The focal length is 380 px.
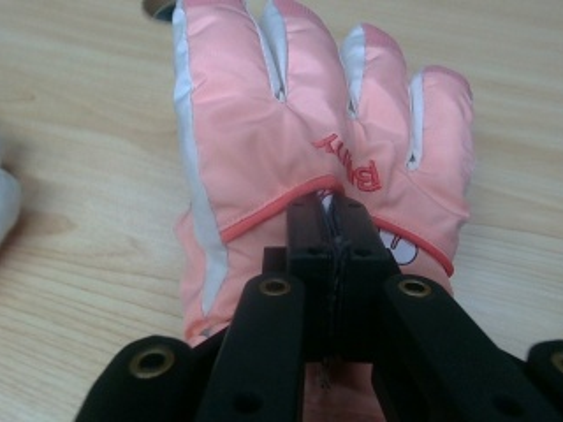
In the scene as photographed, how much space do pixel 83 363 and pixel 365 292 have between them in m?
0.121

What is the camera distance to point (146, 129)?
198 millimetres

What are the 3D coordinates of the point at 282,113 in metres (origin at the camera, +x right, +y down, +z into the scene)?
(0.000, -0.031, 0.123)

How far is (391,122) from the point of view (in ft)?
0.459

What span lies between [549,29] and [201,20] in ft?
0.665

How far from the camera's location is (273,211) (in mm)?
113

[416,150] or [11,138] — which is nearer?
[416,150]

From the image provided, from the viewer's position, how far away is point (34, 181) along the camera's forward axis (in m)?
0.187

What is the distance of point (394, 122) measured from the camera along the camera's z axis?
0.459ft

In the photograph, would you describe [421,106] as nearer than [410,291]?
No

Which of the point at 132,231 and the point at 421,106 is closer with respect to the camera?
the point at 421,106

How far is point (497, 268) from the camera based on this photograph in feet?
0.501

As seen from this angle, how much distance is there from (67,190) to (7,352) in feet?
0.241

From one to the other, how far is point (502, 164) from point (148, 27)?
8.52 inches

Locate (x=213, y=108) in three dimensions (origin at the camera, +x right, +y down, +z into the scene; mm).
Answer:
(-22, -33, 123)

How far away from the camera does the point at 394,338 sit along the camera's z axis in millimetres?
67

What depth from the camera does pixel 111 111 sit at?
206 mm

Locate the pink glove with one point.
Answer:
[308,132]
